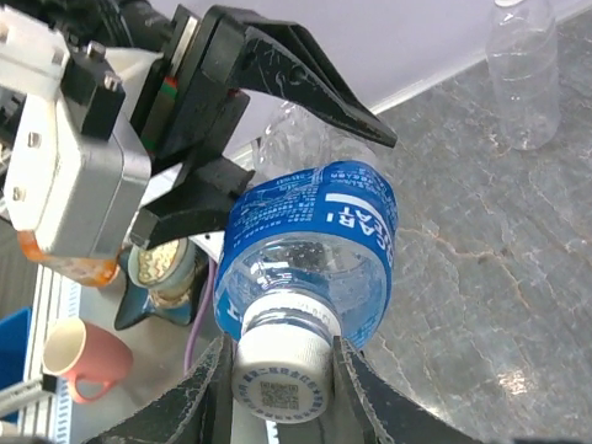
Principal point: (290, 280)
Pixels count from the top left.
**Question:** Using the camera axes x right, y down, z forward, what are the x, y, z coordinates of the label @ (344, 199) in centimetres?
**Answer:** (1.9, -2.9, 17.2)

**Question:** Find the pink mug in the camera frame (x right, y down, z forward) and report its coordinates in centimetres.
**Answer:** (-27.3, 9.5, 63.3)

